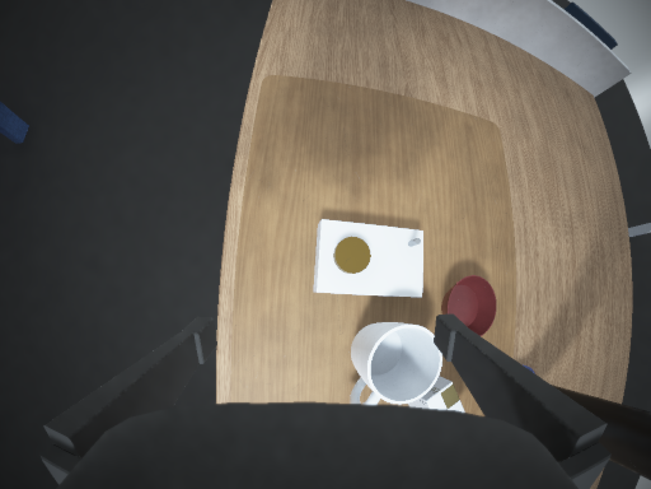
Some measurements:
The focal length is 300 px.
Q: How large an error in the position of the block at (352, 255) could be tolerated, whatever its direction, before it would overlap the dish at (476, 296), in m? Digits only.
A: 0.031
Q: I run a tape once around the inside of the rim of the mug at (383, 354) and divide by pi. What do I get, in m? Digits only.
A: 0.068
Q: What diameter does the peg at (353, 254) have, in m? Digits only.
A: 0.037
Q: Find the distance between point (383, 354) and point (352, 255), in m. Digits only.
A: 0.121
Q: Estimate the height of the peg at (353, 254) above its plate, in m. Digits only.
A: 0.009
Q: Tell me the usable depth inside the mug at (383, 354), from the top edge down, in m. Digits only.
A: 0.075
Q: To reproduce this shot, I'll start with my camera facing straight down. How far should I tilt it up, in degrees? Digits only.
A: 13
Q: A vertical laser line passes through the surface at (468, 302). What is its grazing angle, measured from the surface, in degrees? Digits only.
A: 90
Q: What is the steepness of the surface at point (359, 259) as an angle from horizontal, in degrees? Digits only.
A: 0
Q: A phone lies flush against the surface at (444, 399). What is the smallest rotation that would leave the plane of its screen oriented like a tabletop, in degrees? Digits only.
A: 1
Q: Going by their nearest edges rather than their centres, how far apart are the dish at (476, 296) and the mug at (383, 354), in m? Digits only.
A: 0.044
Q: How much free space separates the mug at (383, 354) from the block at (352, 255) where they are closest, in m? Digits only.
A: 0.027
